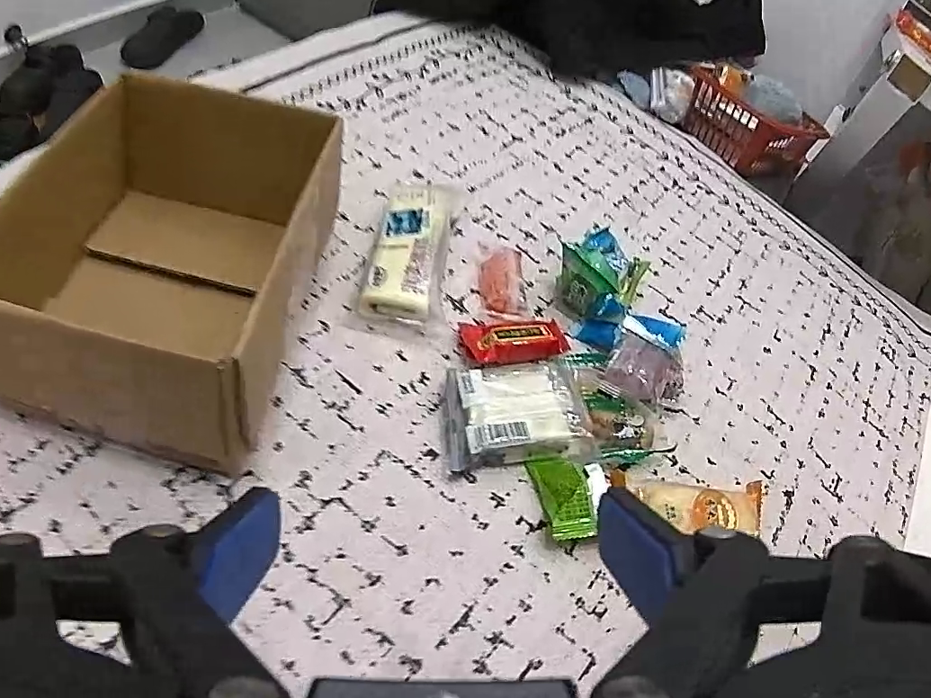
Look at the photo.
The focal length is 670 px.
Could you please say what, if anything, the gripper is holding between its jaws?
The gripper is not holding anything between its open jaws.
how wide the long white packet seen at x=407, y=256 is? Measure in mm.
45 mm
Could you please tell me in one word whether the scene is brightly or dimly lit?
Brightly
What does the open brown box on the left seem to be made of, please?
Corrugated cardboard
